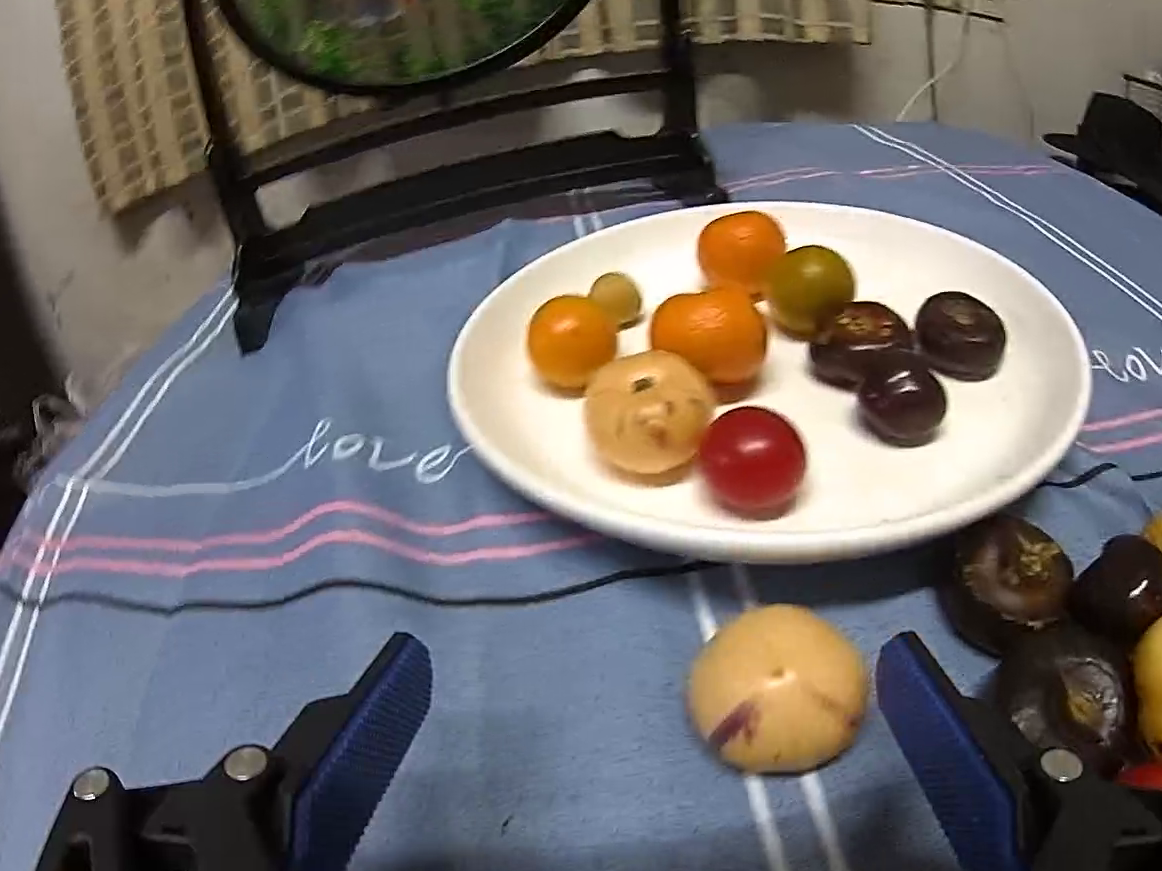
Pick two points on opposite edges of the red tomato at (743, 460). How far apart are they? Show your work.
Real span ≈ 3.2 cm
Edges: (699, 447), (804, 478)
Span in the image = √((804 − 699)² + (478 − 447)²) = 109 px
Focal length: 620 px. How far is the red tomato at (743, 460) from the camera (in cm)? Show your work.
Distance from the camera = focal length × real span / span in the image = 620 × 3.2 / 109 = 18.2 cm
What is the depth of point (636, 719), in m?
0.147
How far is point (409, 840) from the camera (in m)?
0.119
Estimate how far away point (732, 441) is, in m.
0.176
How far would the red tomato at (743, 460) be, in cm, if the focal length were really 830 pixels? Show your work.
Distance from the camera = focal length × real span / span in the image = 830 × 3.2 / 109 = 24.4 cm
